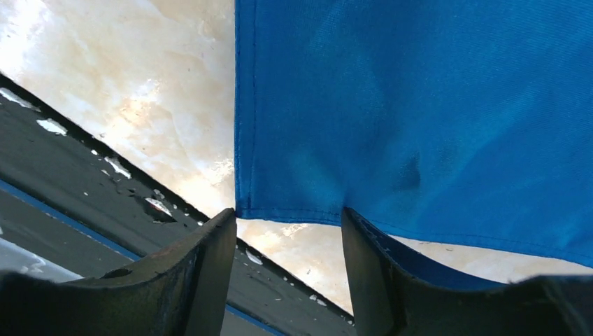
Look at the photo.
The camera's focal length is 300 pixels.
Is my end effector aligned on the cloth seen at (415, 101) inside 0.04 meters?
no
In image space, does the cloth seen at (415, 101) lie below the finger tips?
no
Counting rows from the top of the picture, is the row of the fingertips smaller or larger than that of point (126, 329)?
smaller
